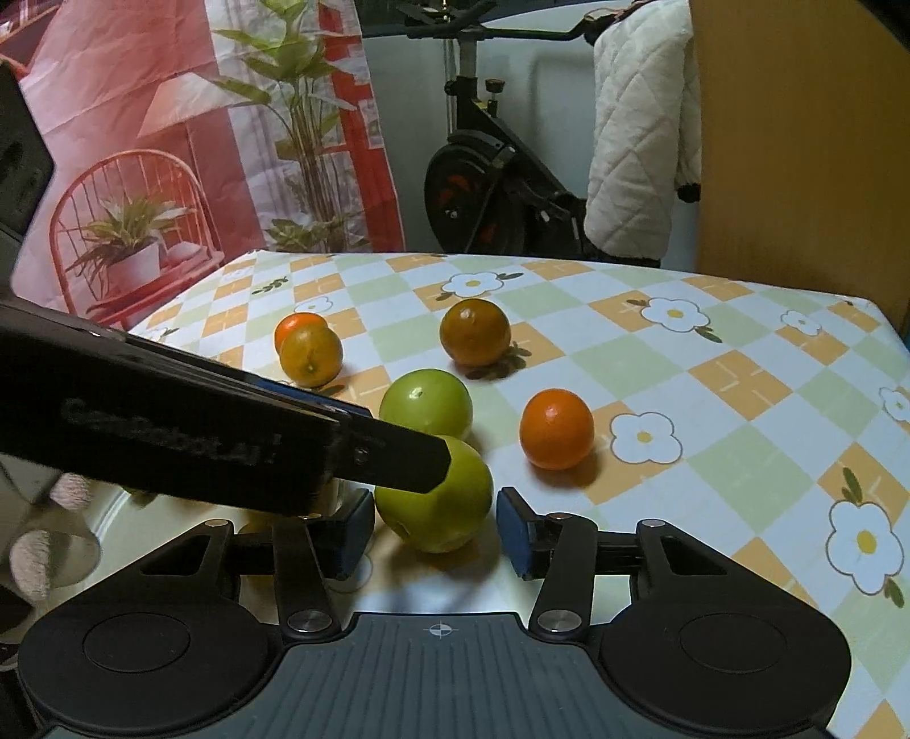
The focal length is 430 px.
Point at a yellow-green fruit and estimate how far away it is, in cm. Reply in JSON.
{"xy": [437, 522], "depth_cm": 13.8}
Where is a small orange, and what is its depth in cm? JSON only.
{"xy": [557, 422], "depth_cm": 18.2}
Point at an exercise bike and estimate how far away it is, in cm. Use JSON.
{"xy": [491, 198], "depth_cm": 113.5}
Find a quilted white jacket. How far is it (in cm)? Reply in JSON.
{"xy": [646, 73], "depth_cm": 44.9}
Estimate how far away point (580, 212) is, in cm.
85.4
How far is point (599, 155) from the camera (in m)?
0.618
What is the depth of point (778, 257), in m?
0.369
